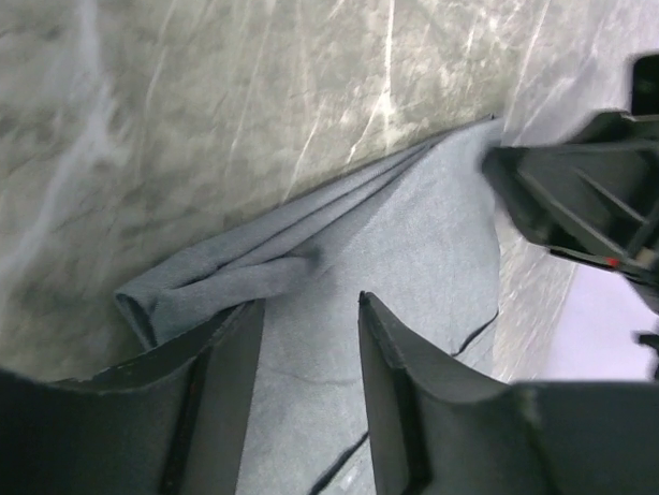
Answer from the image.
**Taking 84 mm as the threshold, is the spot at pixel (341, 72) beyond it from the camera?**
yes

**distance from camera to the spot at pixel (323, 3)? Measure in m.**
0.134 m

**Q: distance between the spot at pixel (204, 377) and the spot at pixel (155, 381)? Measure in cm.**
1.4 cm

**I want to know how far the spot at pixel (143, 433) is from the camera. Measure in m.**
0.055 m

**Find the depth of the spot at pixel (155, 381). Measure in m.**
0.067 m

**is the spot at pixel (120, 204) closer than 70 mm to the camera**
no

